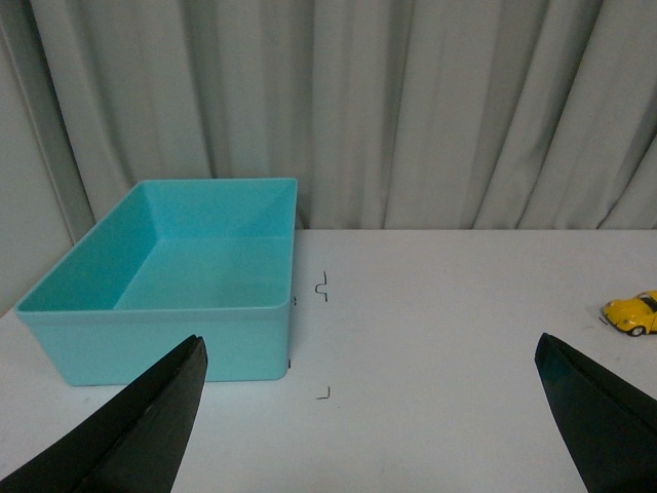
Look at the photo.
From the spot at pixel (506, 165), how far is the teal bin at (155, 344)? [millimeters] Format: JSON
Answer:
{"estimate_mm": 535}
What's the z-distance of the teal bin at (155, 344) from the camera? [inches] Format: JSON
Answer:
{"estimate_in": 15.0}
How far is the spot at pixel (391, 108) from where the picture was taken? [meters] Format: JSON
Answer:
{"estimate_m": 0.566}
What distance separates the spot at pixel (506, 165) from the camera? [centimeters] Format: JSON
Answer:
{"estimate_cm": 61.4}
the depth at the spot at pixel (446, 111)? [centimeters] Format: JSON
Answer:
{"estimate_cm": 55.8}
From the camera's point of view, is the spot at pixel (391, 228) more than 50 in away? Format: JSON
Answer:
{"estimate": false}
